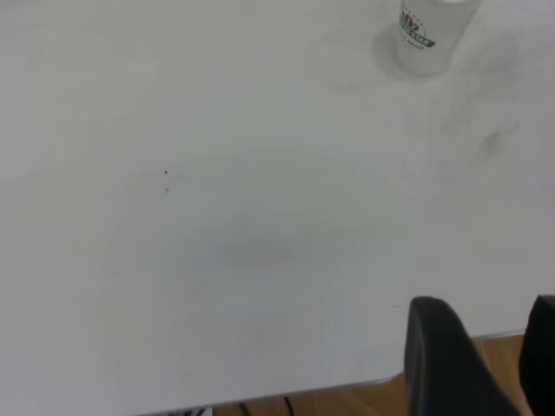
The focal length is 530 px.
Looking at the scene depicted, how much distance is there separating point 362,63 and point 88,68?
312 millimetres

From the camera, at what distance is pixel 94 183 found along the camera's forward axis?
544 mm

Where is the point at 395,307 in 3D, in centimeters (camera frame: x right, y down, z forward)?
(10.1, 8.4, 48.0)

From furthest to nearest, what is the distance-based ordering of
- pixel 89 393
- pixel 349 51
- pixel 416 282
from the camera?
1. pixel 349 51
2. pixel 416 282
3. pixel 89 393

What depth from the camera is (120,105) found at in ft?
1.925

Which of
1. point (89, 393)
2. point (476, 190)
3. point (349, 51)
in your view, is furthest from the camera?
point (349, 51)

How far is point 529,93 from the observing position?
58.0 cm

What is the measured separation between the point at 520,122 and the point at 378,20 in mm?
203

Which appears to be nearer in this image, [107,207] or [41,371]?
[41,371]

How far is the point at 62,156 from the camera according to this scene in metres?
0.559

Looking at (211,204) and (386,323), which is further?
(211,204)

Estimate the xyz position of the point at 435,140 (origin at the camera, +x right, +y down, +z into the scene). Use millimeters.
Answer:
(159, -77, 557)

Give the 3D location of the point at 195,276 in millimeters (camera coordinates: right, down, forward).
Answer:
(-82, 58, 498)

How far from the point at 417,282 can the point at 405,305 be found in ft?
0.083

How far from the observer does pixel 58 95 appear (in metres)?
0.594

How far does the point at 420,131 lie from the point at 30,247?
40.8cm

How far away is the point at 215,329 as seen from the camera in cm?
47.5

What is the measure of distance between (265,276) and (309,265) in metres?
0.042

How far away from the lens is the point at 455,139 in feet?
1.826

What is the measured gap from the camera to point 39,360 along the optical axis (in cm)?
46.8

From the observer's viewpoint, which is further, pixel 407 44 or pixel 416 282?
pixel 407 44

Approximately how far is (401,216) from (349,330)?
4.97 inches

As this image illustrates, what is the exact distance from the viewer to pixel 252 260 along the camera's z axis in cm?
50.3
